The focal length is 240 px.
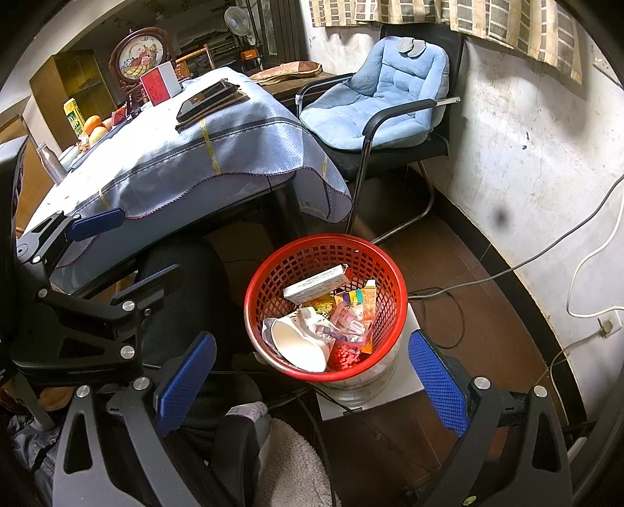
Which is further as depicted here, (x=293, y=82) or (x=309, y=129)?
(x=293, y=82)

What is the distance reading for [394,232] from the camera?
3.315 feet

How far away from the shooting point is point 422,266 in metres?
0.919

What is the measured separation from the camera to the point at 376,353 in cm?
24.4

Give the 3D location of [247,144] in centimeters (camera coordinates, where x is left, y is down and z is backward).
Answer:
(7.4, -13.6, -23.7)

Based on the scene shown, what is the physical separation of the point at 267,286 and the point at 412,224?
0.902 metres

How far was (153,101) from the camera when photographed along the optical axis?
54.3cm

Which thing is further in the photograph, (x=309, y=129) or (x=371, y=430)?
(x=309, y=129)

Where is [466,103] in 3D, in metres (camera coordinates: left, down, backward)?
(-0.539, -0.572, -0.573)

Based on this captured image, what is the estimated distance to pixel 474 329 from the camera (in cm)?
73.2

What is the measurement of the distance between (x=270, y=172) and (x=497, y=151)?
79.0 centimetres

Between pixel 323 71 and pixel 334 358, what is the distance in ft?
6.129

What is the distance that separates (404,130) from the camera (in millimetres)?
606

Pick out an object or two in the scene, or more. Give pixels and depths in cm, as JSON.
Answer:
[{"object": "red basket", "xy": [326, 312], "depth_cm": 36.7}, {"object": "white paper cup", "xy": [298, 345], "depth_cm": 29.3}, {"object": "light blue cushion", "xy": [384, 90], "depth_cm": 77.3}, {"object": "white medicine box", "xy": [317, 287], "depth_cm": 36.6}]

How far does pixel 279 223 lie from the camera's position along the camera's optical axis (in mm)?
403

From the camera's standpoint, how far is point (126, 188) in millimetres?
210

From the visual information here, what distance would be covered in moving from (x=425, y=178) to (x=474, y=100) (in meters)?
0.427

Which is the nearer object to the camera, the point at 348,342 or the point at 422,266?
the point at 348,342
